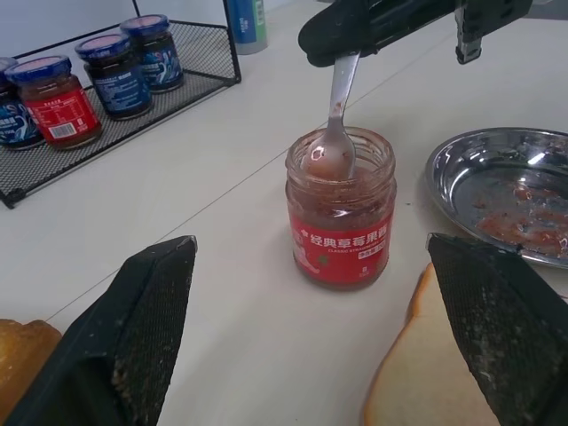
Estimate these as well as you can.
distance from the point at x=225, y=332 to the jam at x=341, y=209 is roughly 9 cm
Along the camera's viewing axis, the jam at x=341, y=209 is 17 cm out.
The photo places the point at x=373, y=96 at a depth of 39 cm.
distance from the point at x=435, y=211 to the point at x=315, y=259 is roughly 11 cm
